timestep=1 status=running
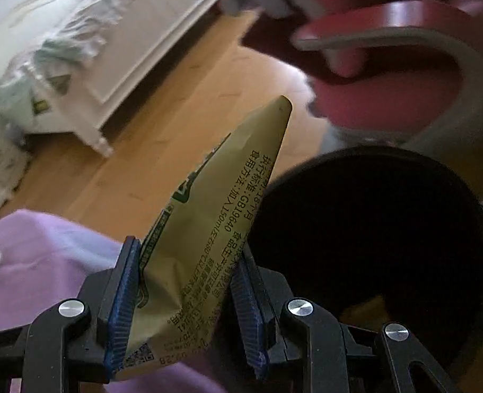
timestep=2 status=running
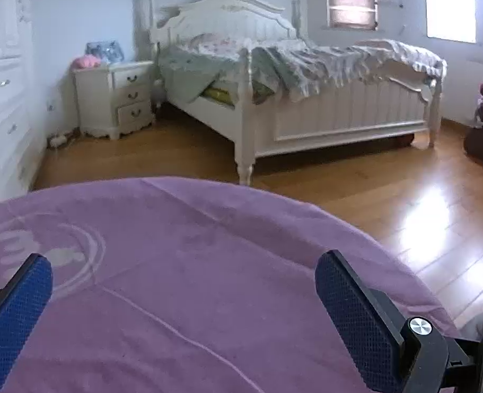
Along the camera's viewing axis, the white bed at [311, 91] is 1.63 meters out.
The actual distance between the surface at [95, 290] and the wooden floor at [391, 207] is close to 1.58 meters.
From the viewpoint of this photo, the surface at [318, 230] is 0.33 meters away.
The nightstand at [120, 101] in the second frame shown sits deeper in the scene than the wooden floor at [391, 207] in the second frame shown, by 0.87 meters.
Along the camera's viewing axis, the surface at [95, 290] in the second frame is 0.25 meters out.
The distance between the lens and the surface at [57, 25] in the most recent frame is 2.07 meters.
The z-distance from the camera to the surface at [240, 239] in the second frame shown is 0.32 meters.
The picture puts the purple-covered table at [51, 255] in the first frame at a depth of 0.30 meters.
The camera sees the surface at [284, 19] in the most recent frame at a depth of 3.60 meters.
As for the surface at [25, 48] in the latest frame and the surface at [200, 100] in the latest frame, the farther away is the surface at [200, 100] in the latest frame.
